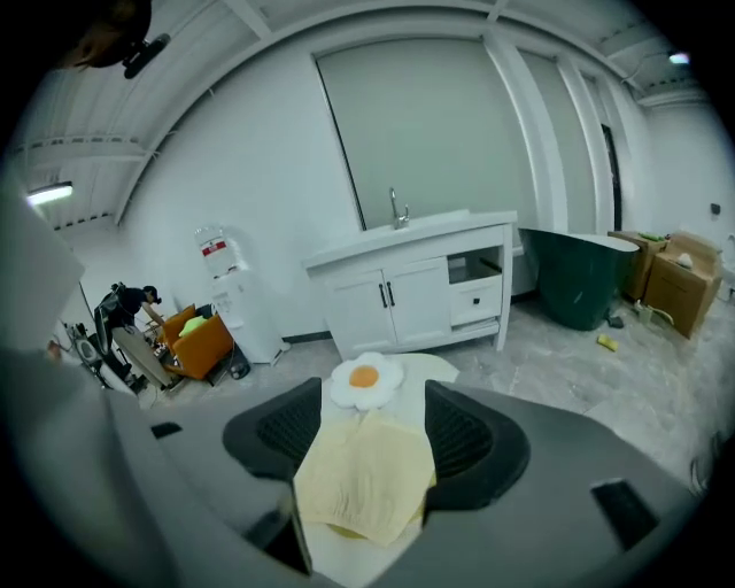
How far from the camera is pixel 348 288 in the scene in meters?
0.81

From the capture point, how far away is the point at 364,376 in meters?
0.71

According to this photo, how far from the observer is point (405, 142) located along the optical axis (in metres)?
0.97

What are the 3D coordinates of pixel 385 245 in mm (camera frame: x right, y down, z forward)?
(60, -206, 692)

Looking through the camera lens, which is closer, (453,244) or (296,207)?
(453,244)

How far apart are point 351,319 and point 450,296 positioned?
0.50m

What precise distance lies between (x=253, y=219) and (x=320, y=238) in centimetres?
60.4

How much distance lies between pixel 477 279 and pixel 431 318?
295 millimetres

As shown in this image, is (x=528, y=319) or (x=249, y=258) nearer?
(x=528, y=319)

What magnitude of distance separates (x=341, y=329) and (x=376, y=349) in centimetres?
22.6

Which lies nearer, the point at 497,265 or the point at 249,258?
the point at 497,265

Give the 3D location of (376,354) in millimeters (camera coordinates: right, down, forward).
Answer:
(26, 282, 807)

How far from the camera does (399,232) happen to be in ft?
2.25

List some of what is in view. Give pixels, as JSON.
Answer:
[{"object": "shorts", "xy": [368, 477]}]

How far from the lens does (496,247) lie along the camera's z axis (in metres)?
0.73

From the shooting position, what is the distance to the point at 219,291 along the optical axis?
112.5 cm

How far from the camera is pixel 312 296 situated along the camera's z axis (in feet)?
4.55

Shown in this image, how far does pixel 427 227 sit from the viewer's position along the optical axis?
2.163 feet
